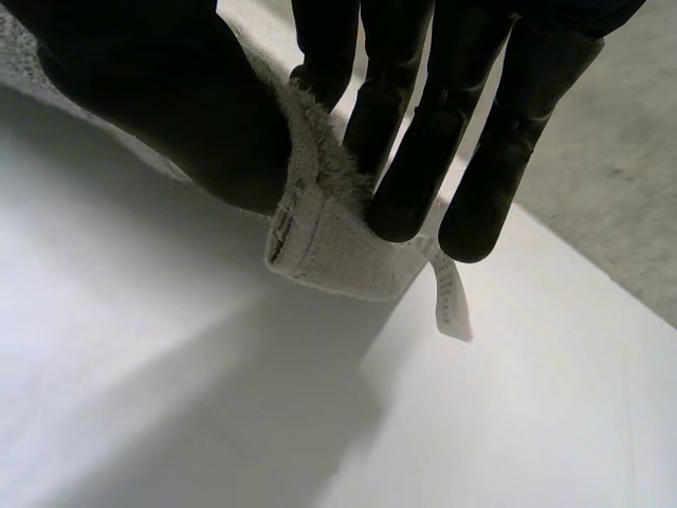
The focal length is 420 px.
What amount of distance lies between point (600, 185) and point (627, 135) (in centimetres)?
6.7

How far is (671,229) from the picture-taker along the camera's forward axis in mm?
520

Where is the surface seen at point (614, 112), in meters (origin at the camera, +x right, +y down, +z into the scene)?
(0.347, -0.171, 0.513)

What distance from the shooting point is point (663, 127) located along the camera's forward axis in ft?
1.614

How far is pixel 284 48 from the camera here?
0.602 m

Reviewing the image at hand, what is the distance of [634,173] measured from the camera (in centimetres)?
52.1

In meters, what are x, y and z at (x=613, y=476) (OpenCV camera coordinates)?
(0.213, 0.174, 0.317)

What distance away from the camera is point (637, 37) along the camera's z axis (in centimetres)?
47.9

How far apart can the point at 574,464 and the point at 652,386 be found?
185 millimetres

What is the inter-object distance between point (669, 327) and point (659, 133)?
9.79 inches

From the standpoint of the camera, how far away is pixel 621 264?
561 millimetres

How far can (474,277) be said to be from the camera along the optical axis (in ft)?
1.365

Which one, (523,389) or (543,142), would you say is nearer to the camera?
(523,389)

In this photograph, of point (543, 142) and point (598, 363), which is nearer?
point (598, 363)

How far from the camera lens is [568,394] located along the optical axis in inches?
14.05

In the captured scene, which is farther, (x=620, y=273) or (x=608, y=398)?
(x=620, y=273)

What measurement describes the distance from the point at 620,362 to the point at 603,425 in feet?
0.353

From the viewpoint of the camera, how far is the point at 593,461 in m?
0.319

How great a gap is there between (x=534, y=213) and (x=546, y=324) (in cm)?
23.6

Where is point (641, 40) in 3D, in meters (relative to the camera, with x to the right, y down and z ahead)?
(0.355, -0.243, 0.478)

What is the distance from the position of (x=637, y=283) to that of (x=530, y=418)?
362mm
